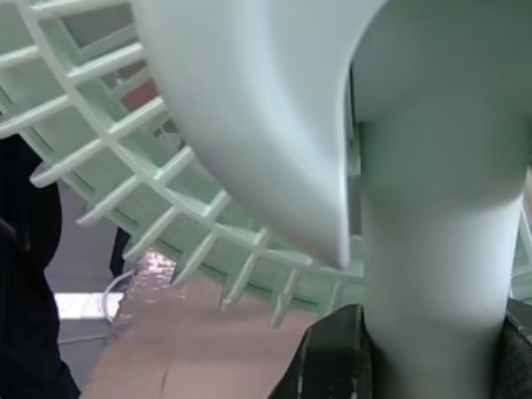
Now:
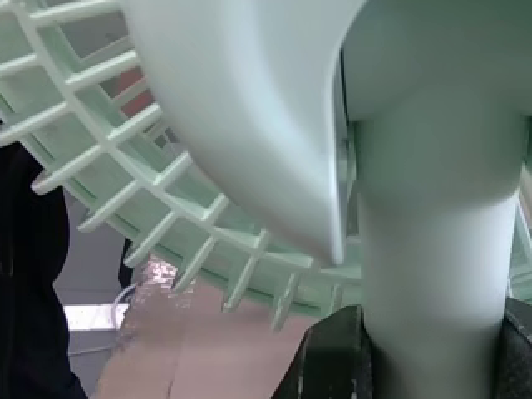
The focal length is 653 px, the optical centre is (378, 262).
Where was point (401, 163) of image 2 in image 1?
moved
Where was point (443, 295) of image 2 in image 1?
moved
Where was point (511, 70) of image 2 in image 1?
moved
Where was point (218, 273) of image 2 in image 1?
moved
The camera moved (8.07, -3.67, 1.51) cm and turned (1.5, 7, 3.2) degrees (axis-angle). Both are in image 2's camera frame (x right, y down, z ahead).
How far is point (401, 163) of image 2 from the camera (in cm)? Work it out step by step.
Match in image 1: it moved, so can't triangulate
Estimated depth ≈ 6.4 cm
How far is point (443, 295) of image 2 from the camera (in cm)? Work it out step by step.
Match in image 1: it moved, so can't triangulate
Estimated depth ≈ 7.4 cm
